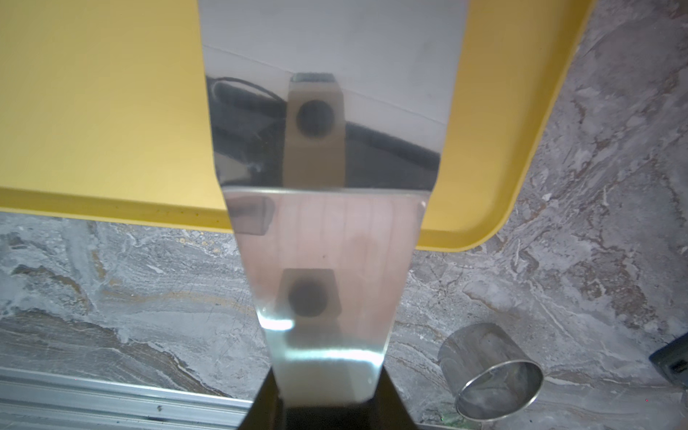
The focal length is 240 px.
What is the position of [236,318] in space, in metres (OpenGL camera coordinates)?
(-0.090, -0.080, -0.199)

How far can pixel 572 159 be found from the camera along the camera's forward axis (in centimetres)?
18.5

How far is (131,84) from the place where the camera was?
0.425 feet

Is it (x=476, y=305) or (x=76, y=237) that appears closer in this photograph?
(x=76, y=237)

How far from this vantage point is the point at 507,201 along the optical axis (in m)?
0.179

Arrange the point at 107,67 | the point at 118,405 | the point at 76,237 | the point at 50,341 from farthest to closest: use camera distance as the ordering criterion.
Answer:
1. the point at 118,405
2. the point at 50,341
3. the point at 76,237
4. the point at 107,67

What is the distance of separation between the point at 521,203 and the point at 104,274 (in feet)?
1.034

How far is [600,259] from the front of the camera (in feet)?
0.740

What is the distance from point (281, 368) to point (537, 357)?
0.993 feet

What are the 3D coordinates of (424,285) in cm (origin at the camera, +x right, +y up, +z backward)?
(6.6, -5.5, -20.9)

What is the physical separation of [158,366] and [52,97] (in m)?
0.205

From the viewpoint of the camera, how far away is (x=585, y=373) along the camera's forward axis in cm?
27.9

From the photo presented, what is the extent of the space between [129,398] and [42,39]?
27.2 centimetres

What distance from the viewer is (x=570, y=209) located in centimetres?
20.1

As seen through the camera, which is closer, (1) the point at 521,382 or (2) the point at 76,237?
(2) the point at 76,237

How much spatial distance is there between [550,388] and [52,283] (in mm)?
470

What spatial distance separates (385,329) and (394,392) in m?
0.024

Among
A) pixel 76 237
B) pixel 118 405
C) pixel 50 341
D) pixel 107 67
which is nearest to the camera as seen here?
pixel 107 67

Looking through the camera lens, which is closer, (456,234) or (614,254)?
(456,234)

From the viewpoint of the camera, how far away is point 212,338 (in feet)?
0.668

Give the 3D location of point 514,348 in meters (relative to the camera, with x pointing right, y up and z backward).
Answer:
(0.140, -0.103, -0.213)

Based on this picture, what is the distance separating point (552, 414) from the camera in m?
0.300

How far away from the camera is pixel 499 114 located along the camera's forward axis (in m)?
0.161
